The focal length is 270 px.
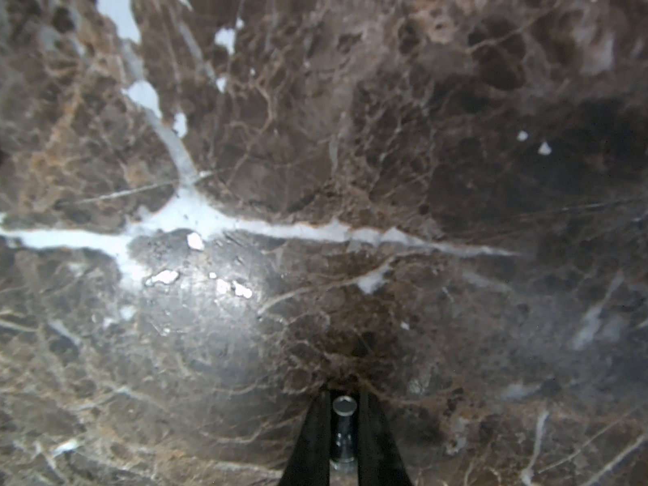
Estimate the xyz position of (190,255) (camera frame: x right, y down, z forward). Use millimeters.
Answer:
(-40, 4, 85)

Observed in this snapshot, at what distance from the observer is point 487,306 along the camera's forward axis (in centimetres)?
8.3

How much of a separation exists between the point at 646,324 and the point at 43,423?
206 millimetres

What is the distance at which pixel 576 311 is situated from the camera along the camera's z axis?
8.2 cm

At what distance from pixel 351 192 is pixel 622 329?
0.320ft

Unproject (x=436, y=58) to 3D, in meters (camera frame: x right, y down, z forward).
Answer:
(0.030, -0.045, 0.071)

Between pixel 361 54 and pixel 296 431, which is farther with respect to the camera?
pixel 296 431

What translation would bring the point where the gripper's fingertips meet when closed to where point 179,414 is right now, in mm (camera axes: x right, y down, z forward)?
(-57, 3, 3)

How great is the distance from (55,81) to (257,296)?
7.5 centimetres

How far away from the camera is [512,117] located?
7.2 centimetres

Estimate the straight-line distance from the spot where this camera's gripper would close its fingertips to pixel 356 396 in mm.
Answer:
6

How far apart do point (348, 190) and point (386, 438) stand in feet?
0.206

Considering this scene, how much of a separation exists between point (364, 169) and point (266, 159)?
2.8cm

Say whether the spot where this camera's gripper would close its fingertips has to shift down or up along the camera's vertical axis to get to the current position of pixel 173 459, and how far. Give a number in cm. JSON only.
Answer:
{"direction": "down", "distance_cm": 2.1}

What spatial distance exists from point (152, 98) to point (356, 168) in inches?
2.28

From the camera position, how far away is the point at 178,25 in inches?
2.88

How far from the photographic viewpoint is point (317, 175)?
0.257ft

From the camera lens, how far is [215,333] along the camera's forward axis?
3.54 inches

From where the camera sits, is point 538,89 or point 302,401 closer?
point 538,89

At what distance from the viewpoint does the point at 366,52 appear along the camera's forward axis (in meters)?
0.072

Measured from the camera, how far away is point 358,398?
0.092 m

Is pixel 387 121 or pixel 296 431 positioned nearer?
pixel 387 121

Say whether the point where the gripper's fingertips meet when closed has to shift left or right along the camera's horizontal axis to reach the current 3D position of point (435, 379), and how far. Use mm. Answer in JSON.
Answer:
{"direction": "right", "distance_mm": 31}

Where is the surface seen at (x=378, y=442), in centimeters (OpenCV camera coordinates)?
(1.4, 4.7, 6.8)

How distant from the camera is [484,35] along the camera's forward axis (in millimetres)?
69
